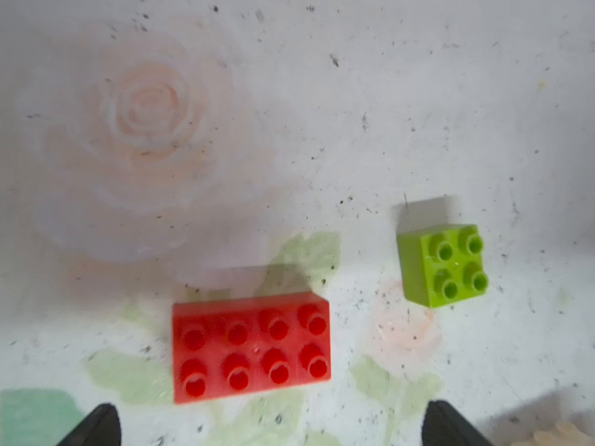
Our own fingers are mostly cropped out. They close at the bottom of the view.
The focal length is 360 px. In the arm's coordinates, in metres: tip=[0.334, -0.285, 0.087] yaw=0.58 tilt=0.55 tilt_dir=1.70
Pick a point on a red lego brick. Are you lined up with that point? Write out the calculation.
Red lego brick: at (253, 344)
Spot straight below the gripper: (246, 362)
Gap right in the image ≈ 0.004 m
Gap up in the image ≈ 0.006 m
Image right, in the arm's axes = (cos(yaw), sin(yaw)) = (cos(0.58), sin(0.58)) = (0.836, 0.548)
Image up, in the arm's axes = (-sin(yaw), cos(yaw)) = (-0.548, 0.836)
Move = gap right × image right + gap up × image up = 0.004 × (0.836, 0.548) + 0.006 × (-0.548, 0.836) = (0.000, 0.007) m
Goal = tip + move = (0.334, -0.285) + (0.000, 0.007) = (0.334, -0.278) m
Distance to move = √(0.000² + 0.007²) = 0.007 m
Lined up (within 0.02 m)? 0.007 < 0.02, so yes
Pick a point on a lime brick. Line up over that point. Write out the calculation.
Lime brick: at (445, 278)
Spot straight below the gripper: (246, 362)
Gap right in the image ≈ 0.092 m
Gap up in the image ≈ 0.028 m
Image right, in the arm's axes = (cos(yaw), sin(yaw)) = (cos(0.58), sin(0.58)) = (0.836, 0.548)
Image up, in the arm's axes = (-sin(yaw), cos(yaw)) = (-0.548, 0.836)
Move = gap right × image right + gap up × image up = 0.092 × (0.836, 0.548) + 0.028 × (-0.548, 0.836) = (0.062, 0.074) m
Goal = tip + move = (0.334, -0.285) + (0.062, 0.074) = (0.396, -0.211) m
Distance to move = √(0.062² + 0.074²) = 0.097 m
Lined up already (within 0.02 m)? 0.097 ≥ 0.02, so no
